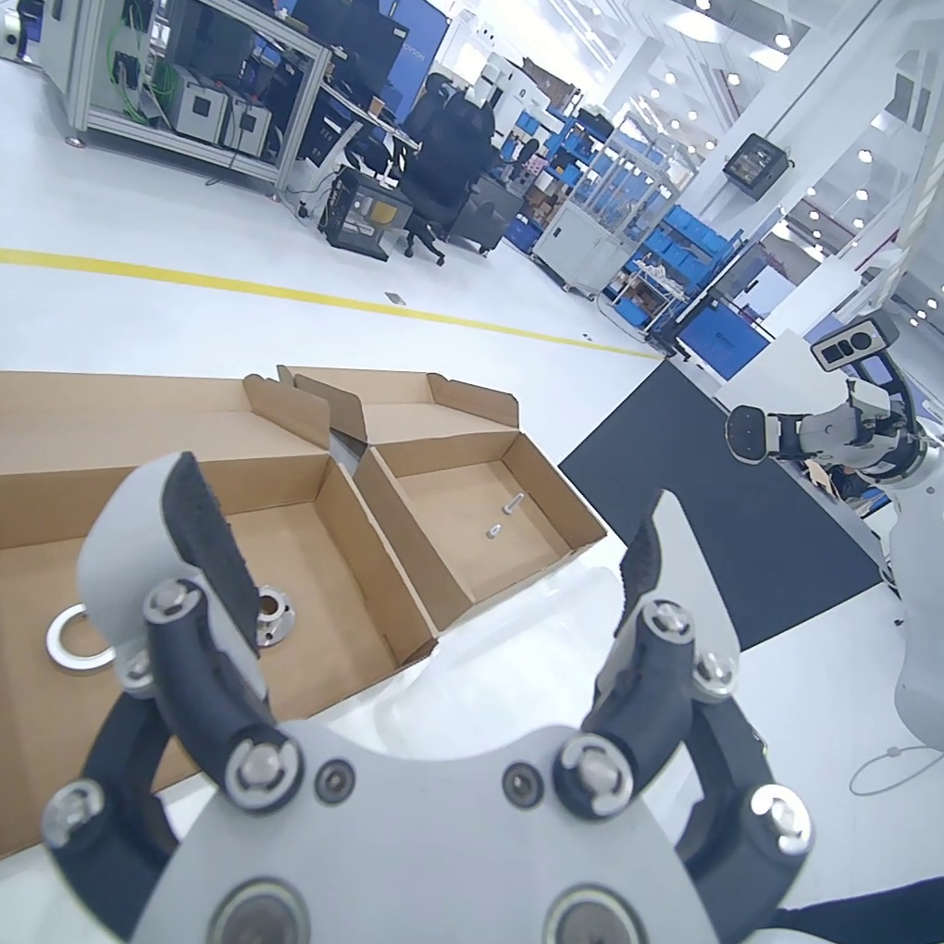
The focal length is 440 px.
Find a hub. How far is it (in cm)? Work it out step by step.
Position in the image: (273, 614)
Edges: (274, 645), (277, 588)
Size in the image = √((277 − 274)² + (645 − 588)²) = 57 px
Actual size ≈ 4.6 cm
Depth = focal length × actual size / size in the image = 440 × 4.6 / 57 = 35.5 cm
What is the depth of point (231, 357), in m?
1.696
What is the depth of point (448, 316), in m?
3.130
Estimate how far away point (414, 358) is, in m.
2.470
